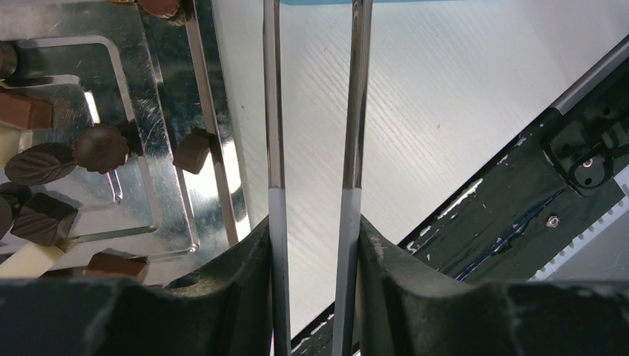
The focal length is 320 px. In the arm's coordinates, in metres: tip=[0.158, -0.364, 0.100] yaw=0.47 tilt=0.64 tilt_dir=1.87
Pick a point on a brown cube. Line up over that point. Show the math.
Brown cube: pixel (24, 111)
Going straight down, the gripper lands at: (300, 174)
Error right in the image ≈ -0.158 m
Error up in the image ≈ 0.048 m
Image right, in the arm's axes = (cos(yaw), sin(yaw)) = (cos(0.47), sin(0.47)) = (0.892, 0.453)
Image up, in the arm's axes = (-sin(yaw), cos(yaw)) = (-0.453, 0.892)
Move = error right × image right + error up × image up = -0.158 × (0.892, 0.453) + 0.048 × (-0.453, 0.892) = (-0.163, -0.029) m
Target = tip + move = (0.158, -0.364) + (-0.163, -0.029) = (-0.005, -0.393) m
Length of the move = √((-0.163)² + (-0.029)²) = 0.166 m
Lined up before the move (within 0.02 m)? 0.166 ≥ 0.02, so no
